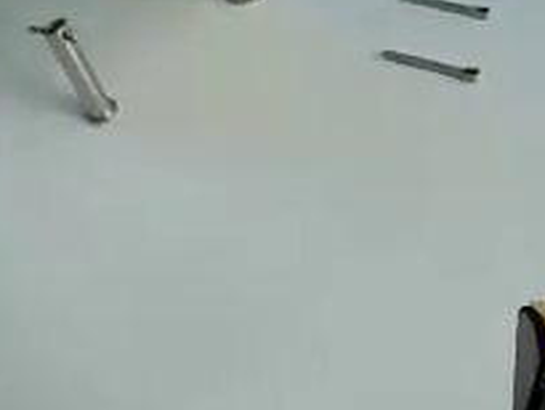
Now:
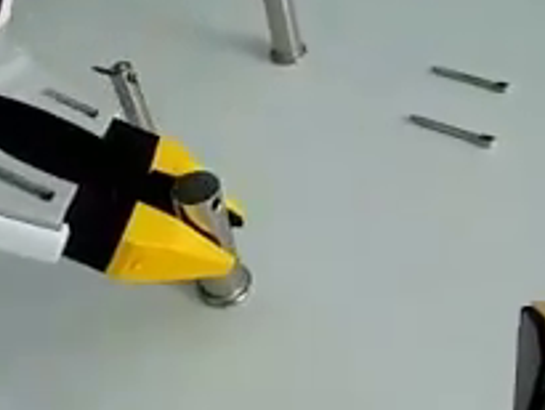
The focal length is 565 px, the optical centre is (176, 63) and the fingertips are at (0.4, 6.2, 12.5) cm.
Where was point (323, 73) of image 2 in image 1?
[283, 8]
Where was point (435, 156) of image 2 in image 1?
[413, 93]
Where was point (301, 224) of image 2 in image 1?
[269, 182]
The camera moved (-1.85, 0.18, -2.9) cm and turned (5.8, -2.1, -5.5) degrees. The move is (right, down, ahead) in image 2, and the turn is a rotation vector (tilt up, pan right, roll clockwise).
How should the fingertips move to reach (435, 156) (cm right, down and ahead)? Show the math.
In image 1: (413, 93)
Lens distortion: too large to triangulate
Estimated depth: about 27.4 cm
Right of the camera: about 13.7 cm
Down from the camera: about 4.9 cm
Offset = (right, down, depth) - fingertips = (13.7, 4.9, 27.4) - (0.4, 6.2, 12.5) = (13.3, -1.3, 14.9) cm
Would the fingertips close on that exact spot? no
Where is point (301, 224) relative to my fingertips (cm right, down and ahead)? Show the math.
In image 1: (269, 182)
Lens distortion: too large to triangulate
Estimated depth: about 26.5 cm
Right of the camera: about 6.2 cm
Down from the camera: about 7.9 cm
Offset = (right, down, depth) - fingertips = (6.2, 7.9, 26.5) - (0.4, 6.2, 12.5) = (5.8, 1.7, 14.0) cm
Would the fingertips close on that exact spot? no
